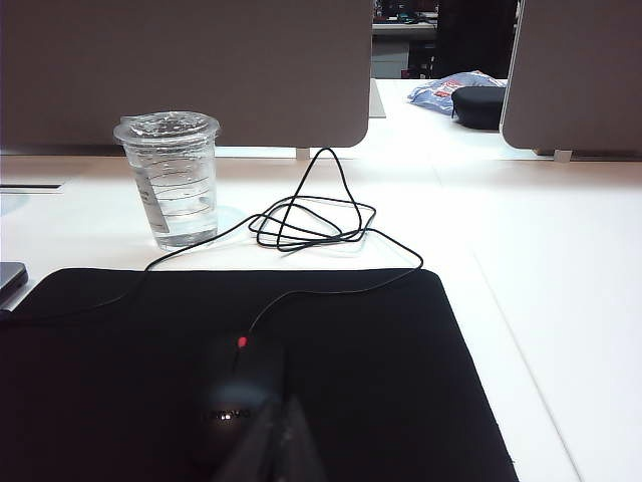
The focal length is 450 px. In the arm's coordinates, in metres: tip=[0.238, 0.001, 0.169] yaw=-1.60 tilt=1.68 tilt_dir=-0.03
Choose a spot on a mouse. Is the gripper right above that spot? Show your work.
Mouse: pixel (236, 386)
Spot straight below the gripper: below the image
Gap right in the image ≈ -0.045 m
Gap up in the image ≈ 0.133 m
Image right, in the arm's axes = (cos(yaw), sin(yaw)) = (cos(-1.60), sin(-1.60)) = (-0.029, -1.000)
Image up, in the arm's axes = (-sin(yaw), cos(yaw)) = (1.000, -0.029)
Move = gap right * image right + gap up * image up = -0.045 * (-0.029, -1.000) + 0.133 * (1.000, -0.029) = (0.134, 0.041) m
New position = tip + move = (0.238, 0.001) + (0.134, 0.041) = (0.372, 0.042) m
Length of the move = sqrt(0.134^2 + 0.041^2) = 0.140 m
Lined up (within 0.02 m)? 0.140 >= 0.02, so no
